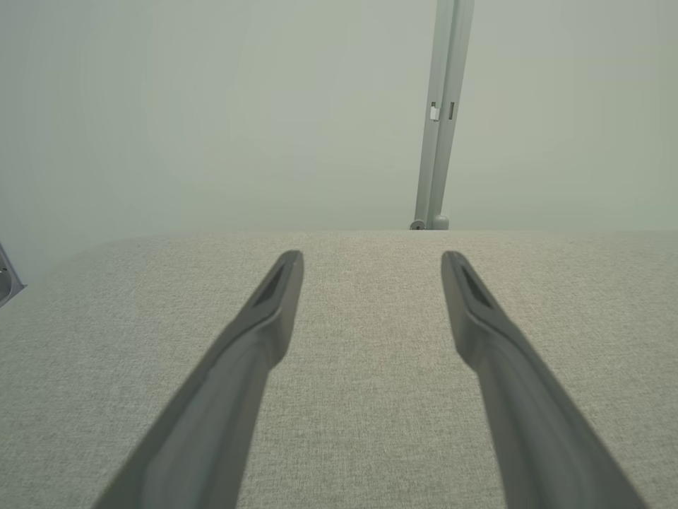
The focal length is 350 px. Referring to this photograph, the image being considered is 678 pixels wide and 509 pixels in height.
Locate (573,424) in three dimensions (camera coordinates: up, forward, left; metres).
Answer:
(-0.029, 0.056, -0.040)

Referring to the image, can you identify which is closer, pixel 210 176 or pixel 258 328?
pixel 258 328

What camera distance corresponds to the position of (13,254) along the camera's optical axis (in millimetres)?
833

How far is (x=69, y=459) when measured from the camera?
0.223m

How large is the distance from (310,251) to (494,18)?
0.567m

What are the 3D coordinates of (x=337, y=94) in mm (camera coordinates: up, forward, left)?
(313, 659, 3)

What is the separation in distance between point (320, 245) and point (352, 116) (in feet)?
1.182

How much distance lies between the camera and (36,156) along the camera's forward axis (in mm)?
715

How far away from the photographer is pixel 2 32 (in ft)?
1.958

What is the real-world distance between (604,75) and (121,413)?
3.051ft

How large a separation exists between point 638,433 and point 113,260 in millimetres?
544

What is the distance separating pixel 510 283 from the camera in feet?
1.185

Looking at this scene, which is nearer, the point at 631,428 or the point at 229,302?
the point at 631,428

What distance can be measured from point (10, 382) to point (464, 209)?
0.795 meters

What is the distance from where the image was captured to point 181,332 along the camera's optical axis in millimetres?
313

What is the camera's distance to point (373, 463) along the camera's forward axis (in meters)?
0.215

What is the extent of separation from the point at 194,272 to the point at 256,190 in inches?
15.67

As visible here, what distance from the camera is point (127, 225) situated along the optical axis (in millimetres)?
800

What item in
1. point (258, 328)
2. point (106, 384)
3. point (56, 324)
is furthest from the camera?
point (56, 324)

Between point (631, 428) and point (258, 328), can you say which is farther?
point (631, 428)

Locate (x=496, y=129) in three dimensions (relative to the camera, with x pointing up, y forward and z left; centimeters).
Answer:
(26.8, 70.3, -33.6)

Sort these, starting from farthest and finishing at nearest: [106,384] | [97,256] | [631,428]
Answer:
[97,256]
[106,384]
[631,428]

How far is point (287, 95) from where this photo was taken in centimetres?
66.0
